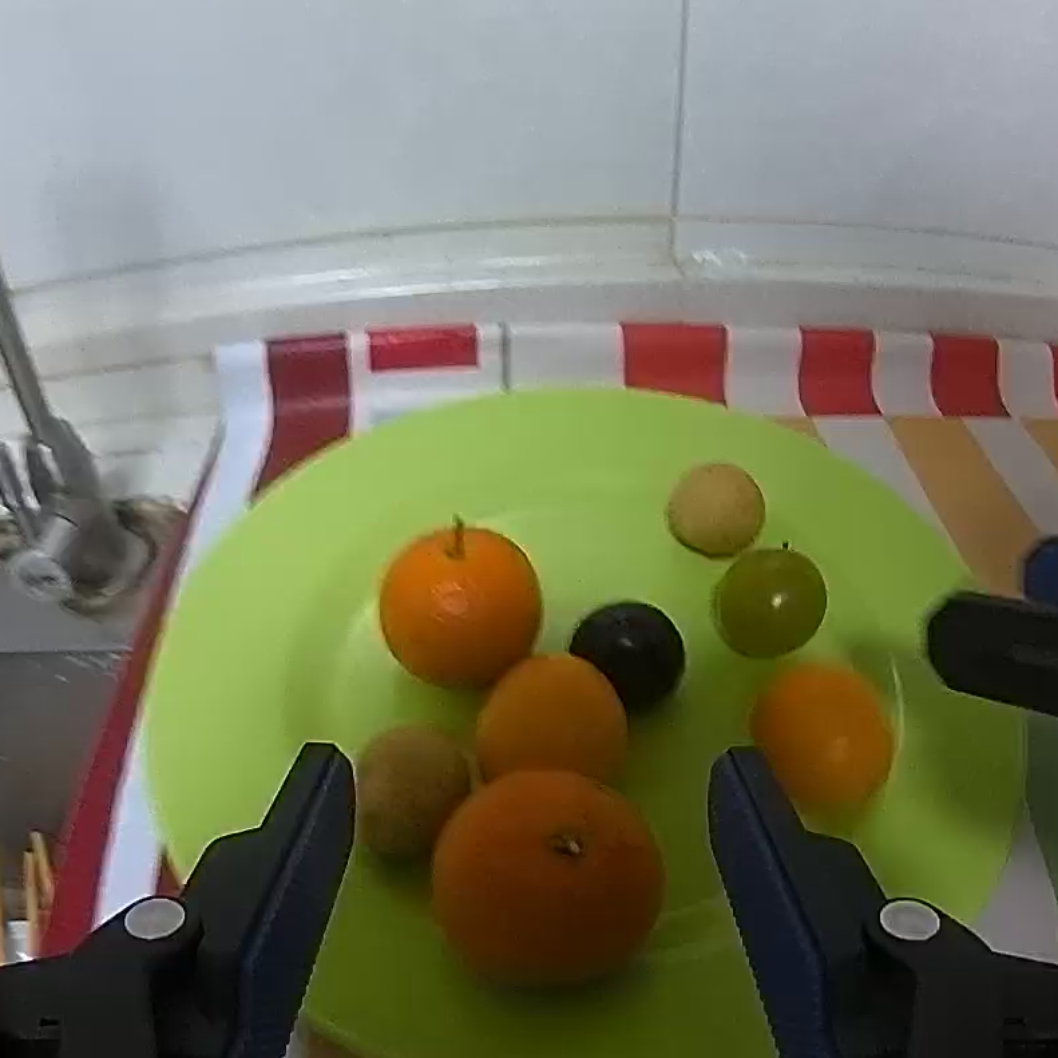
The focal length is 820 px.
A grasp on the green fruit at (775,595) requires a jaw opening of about 0.028 m.
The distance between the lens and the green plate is 0.201 m.
